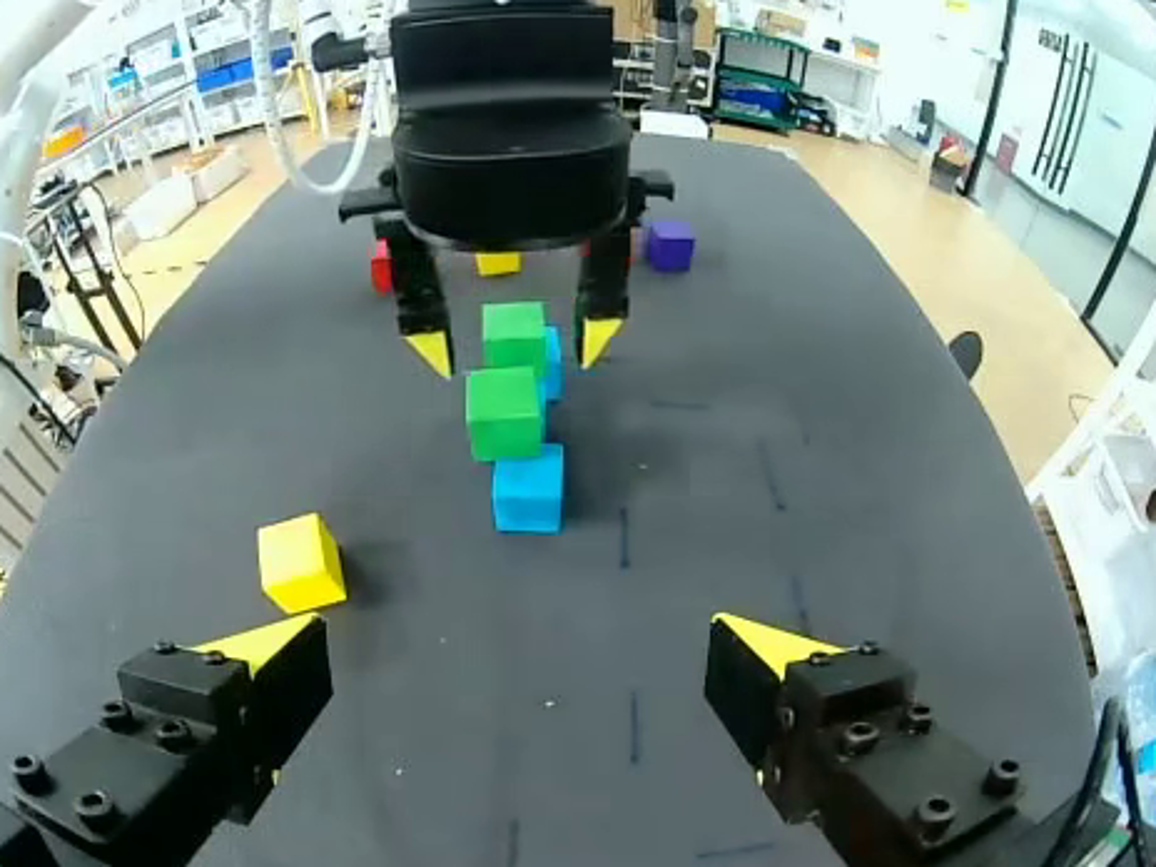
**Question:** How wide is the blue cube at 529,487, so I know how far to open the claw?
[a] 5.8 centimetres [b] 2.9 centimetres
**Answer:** [b] 2.9 centimetres

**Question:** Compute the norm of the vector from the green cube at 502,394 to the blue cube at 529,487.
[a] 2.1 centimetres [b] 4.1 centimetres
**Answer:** [b] 4.1 centimetres

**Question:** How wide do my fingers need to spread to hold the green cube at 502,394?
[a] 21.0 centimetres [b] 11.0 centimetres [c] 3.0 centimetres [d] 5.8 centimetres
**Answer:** [c] 3.0 centimetres

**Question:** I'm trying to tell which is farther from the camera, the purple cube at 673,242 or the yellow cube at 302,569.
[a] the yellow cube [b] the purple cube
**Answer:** [b] the purple cube

